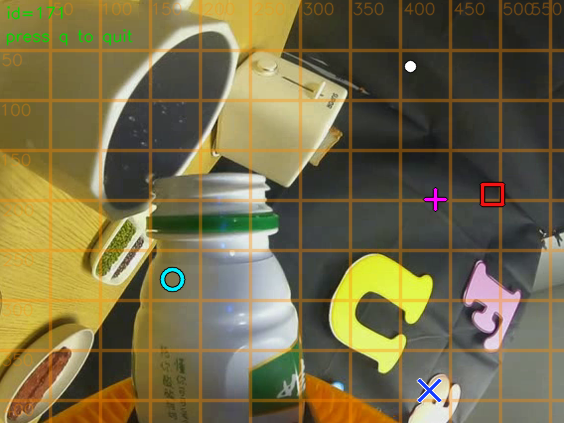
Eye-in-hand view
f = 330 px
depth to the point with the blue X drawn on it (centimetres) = 72.4
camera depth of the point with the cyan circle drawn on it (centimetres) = 8.1
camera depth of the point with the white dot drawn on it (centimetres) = 72.7
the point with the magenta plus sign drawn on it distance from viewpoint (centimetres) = 85.5
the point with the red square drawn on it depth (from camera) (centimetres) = 92.8
